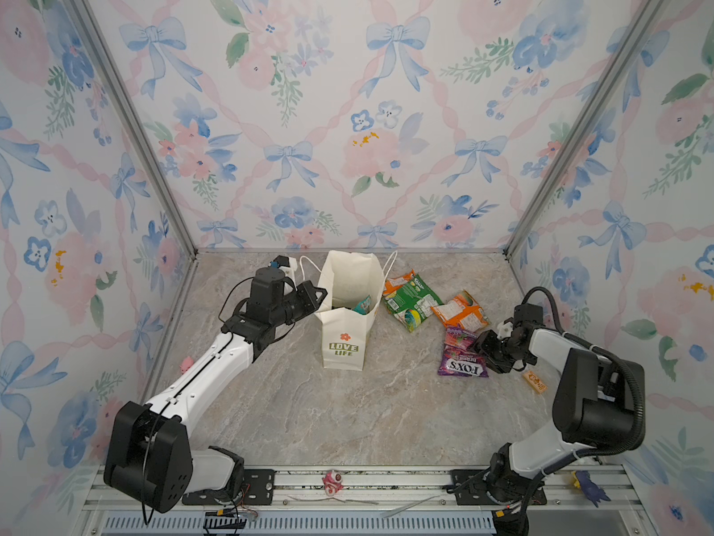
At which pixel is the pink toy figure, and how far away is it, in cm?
(332, 482), 72.1 cm
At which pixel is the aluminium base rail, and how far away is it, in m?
(379, 500), 0.742 m
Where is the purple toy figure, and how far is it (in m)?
(583, 481), 0.745 m
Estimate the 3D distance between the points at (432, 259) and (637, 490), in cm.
78.8
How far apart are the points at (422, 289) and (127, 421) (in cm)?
87.2
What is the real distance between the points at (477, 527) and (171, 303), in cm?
106.9
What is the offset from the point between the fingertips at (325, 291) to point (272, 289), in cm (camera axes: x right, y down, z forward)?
-9.6, -0.6, -19.1
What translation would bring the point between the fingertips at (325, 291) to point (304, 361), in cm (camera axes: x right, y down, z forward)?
-6.4, 20.4, 13.9
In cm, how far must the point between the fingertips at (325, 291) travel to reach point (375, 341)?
28.1
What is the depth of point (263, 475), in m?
0.768
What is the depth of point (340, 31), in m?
0.768
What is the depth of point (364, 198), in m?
1.102
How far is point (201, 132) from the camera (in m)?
0.929
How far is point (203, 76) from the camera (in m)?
0.827
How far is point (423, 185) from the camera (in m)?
1.062
